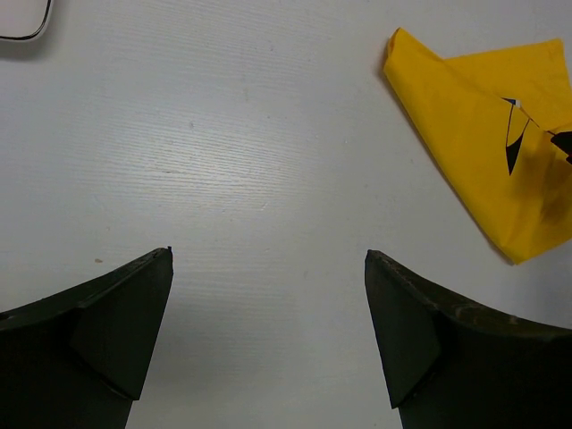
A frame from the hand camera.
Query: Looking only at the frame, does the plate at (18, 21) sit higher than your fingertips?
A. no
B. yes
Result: B
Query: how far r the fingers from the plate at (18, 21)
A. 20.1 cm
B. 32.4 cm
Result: B
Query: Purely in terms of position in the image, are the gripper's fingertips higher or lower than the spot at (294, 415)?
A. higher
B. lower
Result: A
